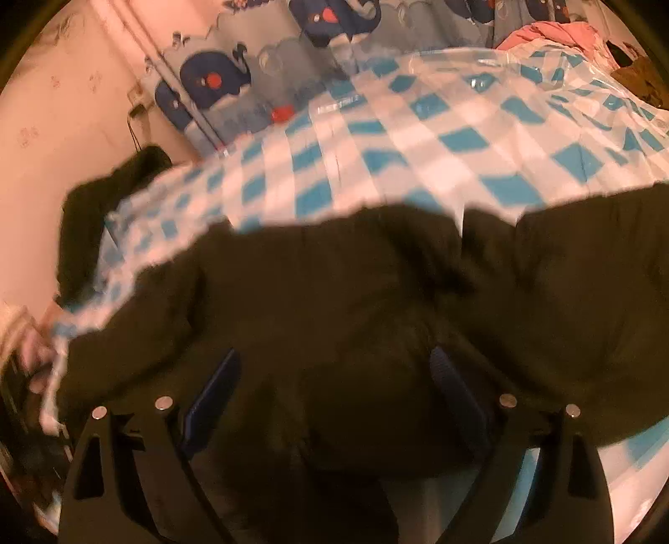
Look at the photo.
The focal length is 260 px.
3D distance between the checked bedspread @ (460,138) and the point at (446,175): 8.5cm
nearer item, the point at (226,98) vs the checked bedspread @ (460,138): the checked bedspread @ (460,138)
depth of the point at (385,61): 43.2cm
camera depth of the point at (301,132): 43.2cm
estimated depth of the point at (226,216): 40.5cm
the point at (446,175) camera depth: 23.0cm
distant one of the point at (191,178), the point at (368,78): the point at (191,178)
